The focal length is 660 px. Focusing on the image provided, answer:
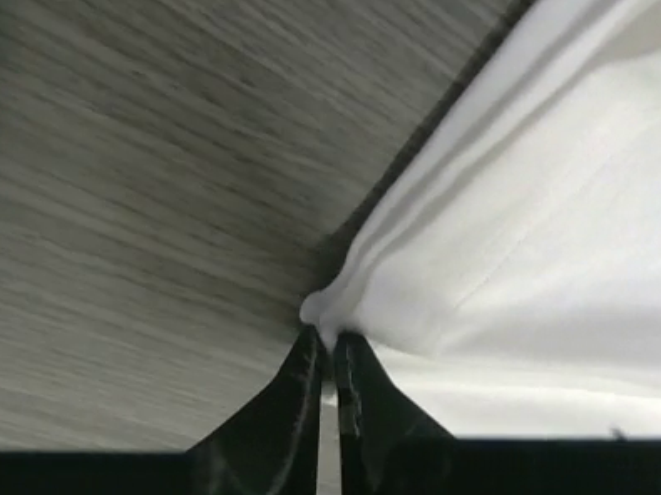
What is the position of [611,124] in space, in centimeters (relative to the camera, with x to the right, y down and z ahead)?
(5.8, -2.5, 13.4)

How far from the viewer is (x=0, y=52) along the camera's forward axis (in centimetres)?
10.6

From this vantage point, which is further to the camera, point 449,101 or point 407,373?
point 407,373

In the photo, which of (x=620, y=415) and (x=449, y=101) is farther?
(x=620, y=415)

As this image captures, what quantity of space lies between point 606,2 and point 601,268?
6.1 cm

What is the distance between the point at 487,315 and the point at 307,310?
0.043 meters

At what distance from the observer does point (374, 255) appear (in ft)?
0.459

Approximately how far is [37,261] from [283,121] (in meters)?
0.054

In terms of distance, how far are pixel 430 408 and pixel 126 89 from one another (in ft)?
0.350

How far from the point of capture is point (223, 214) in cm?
13.0

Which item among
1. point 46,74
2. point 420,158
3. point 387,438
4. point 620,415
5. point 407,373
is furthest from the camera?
point 620,415

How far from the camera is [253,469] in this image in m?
0.075

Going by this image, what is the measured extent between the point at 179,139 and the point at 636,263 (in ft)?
0.352

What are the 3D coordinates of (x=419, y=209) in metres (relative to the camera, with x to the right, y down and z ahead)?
(0.018, -0.008, 0.136)

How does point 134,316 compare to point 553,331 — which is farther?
point 553,331

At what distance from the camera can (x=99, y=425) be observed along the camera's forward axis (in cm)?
15.2

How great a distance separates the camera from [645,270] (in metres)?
0.154

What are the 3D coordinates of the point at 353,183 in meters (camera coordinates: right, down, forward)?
(0.005, -0.013, 0.132)

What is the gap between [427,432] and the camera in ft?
0.290

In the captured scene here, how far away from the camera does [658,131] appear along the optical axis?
0.448ft

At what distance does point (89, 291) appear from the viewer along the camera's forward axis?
0.435 feet

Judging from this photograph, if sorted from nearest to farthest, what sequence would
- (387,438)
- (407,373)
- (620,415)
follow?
(387,438)
(407,373)
(620,415)

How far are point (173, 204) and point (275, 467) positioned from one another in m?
0.065
